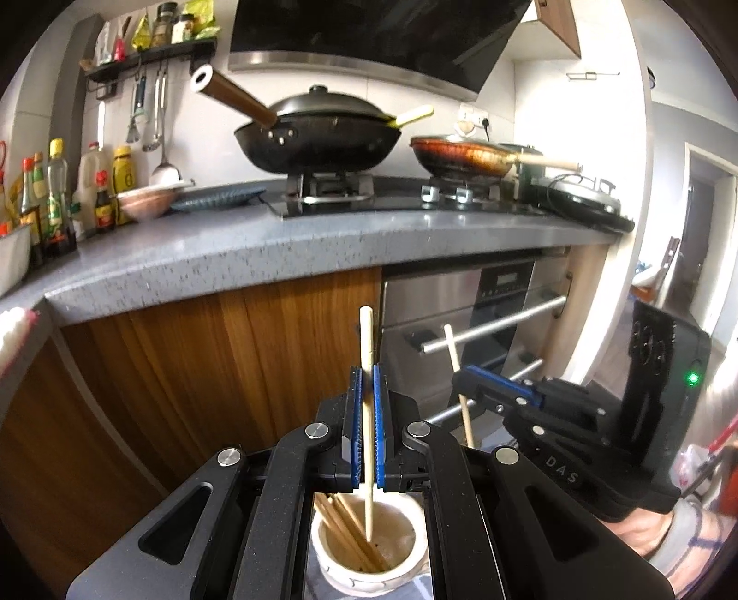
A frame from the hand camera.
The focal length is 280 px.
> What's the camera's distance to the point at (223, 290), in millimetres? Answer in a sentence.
The point at (223, 290) has a depth from the camera of 295 mm.
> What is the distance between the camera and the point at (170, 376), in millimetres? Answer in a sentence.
The camera is separated from the point at (170, 376) by 302 mm.
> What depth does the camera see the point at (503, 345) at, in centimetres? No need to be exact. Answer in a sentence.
Measured from the camera, the point at (503, 345) is 64 cm away.
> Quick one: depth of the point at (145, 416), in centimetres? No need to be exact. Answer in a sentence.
The z-distance from the camera to the point at (145, 416) is 30 cm.
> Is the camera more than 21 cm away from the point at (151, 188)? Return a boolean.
True
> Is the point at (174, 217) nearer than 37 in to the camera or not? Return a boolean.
True
